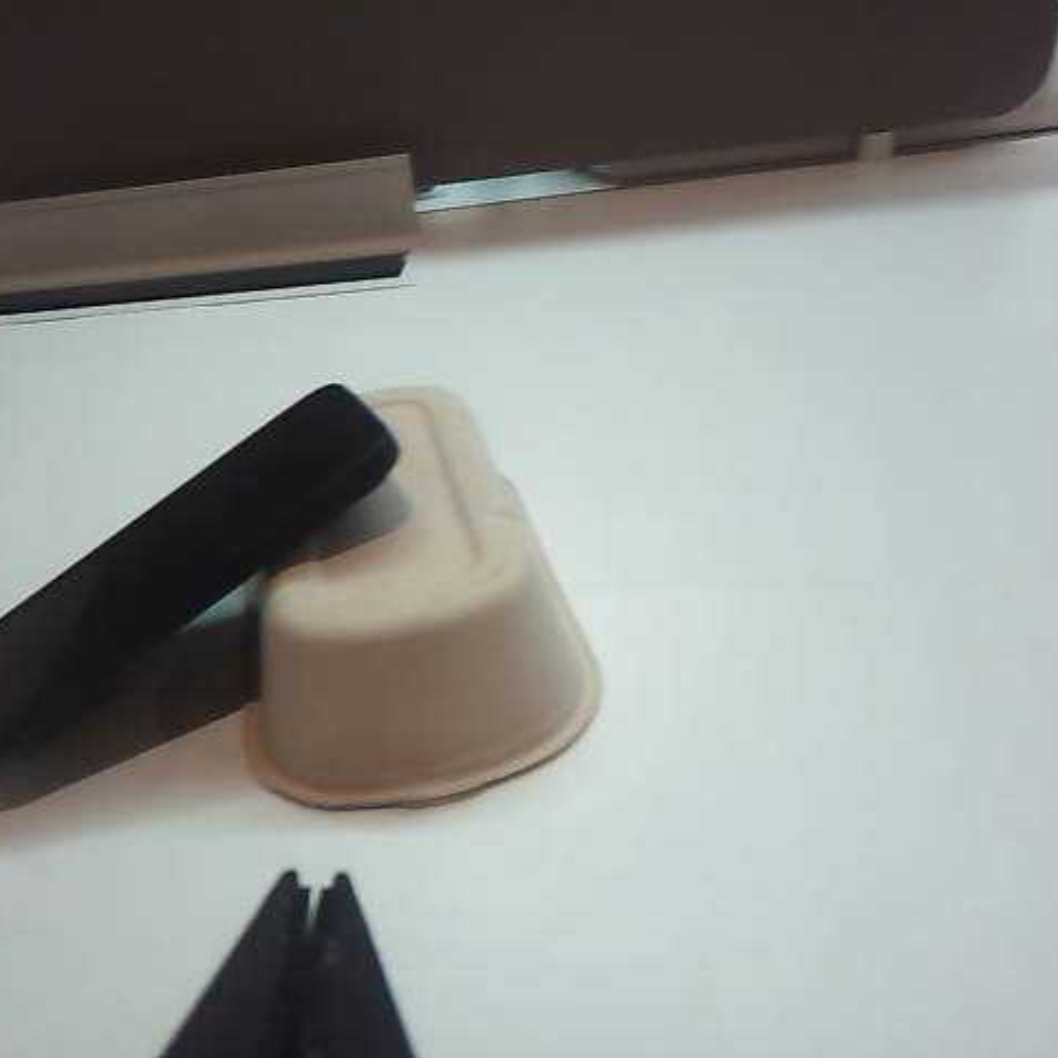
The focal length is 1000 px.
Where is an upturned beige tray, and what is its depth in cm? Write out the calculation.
Pixel: (435, 640)
Opposite edges: (261, 671), (540, 539)
Size in pixels = √((540 - 261)² + (671 - 539)²) = 309 px
True size ≈ 9.3 cm
Depth = focal length × true size / size in pixels = 1000 × 9.3 / 309 = 30.1 cm
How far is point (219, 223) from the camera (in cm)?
75.0
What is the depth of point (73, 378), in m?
0.60
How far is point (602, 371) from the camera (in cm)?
50.1
